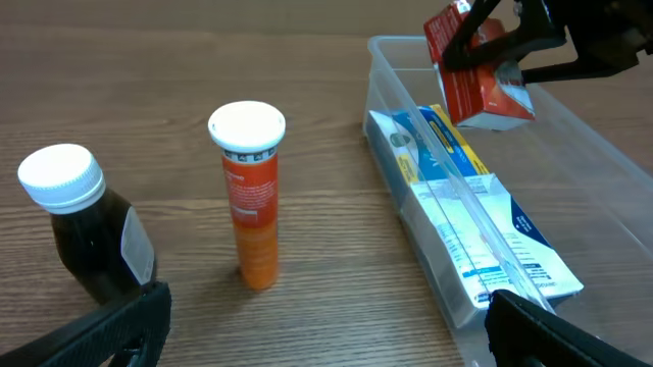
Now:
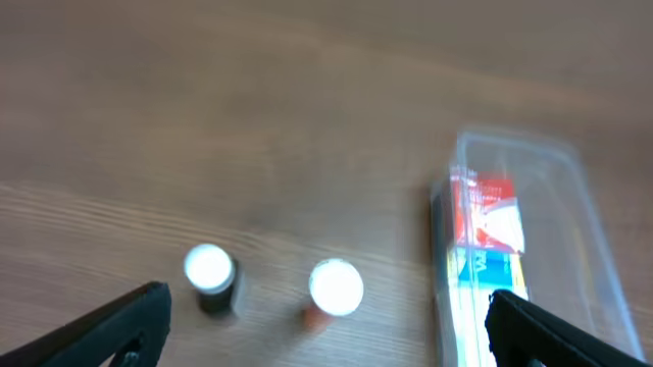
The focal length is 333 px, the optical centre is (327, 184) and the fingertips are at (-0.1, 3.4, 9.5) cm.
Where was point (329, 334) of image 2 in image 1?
[281, 286]
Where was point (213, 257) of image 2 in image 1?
[68, 151]
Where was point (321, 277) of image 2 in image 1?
[224, 116]
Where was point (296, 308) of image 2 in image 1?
[230, 266]
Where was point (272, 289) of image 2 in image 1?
[194, 252]
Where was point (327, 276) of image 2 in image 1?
[235, 111]
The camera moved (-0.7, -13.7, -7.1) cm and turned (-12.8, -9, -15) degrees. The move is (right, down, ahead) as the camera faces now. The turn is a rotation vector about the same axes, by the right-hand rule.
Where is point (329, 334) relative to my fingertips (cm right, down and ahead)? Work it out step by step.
In image 1: (281, 286)
Lens distortion: small
With the camera's turn undone = (281, 286) rotated by (12.8, 9, 15) degrees = (320, 201)
Disparity in y = 201 - 334 = -133 px
Pixels from centre = 201 - 184 = 17 px
Depth = (focal length * move down - pixels from centre * move ahead) / disparity = (333 * (-13.7) - 17 * (-7.1)) / (-133) = (-4562.1 - (-120.7)) / (-133) = -4441.4 / (-133) = 33.4 cm
Right of the camera ≈ 0.1 cm
Down from the camera ≈ 15.2 cm
From the fingertips = (right, down, depth) - fingertips = (0.1, 15.2, 33.4) - (-0.1, 3.4, 9.5) = (0.2, 11.8, 23.9) cm
Between the fingers? no
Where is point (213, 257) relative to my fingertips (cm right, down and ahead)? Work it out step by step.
In image 1: (68, 151)
Lens distortion: small
With the camera's turn undone = (68, 151) rotated by (12.8, 9, 15) degrees = (155, 22)
Disparity in y = 22 - 257 = -235 px
Pixels from centre = 22 - 184 = -162 px
Depth = (focal length * move down - pixels from centre * move ahead) / disparity = (333 * (-13.7) - (-162) * (-7.1)) / (-235) = (-4562.1 - 1150.2) / (-235) = -5712.3 / (-235) = 24.3 cm
Right of the camera = (x - centre x) * depth / focal length = (213 - 327) * 24.3 / 333 = -8.3 cm
Down from the camera = (y - centre y) * depth / focal length = (257 - 184) * 24.3 / 333 = 5.3 cm
From the fingertips = (right, down, depth) - fingertips = (-8.3, 5.3, 24.3) - (-0.1, 3.4, 9.5) = (-8.2, 1.9, 14.8) cm
Between the fingers? no
